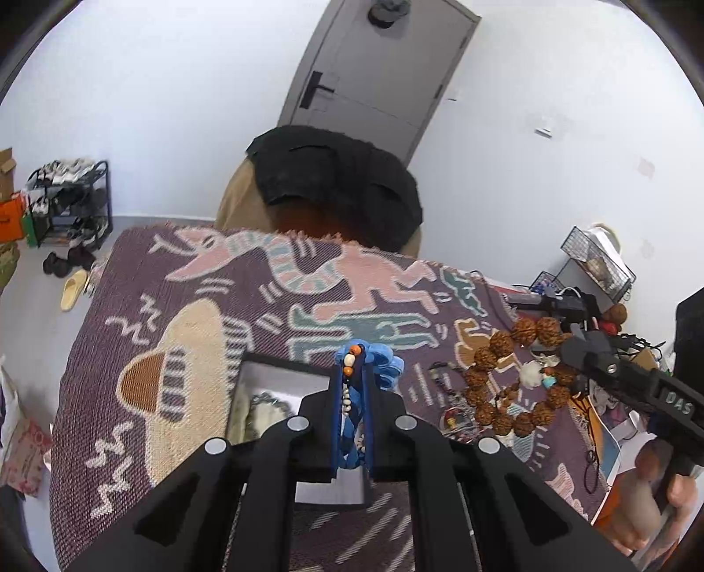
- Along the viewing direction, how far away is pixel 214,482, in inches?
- ~2.1 in.
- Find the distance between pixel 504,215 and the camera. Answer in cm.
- ~103.4 cm.
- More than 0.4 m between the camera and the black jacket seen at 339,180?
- Yes.
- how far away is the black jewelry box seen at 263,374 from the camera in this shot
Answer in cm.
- ~22.1 cm.
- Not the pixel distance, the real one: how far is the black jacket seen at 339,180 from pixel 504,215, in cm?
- ~83.9 cm.
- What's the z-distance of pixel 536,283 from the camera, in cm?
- ~75.9 cm.
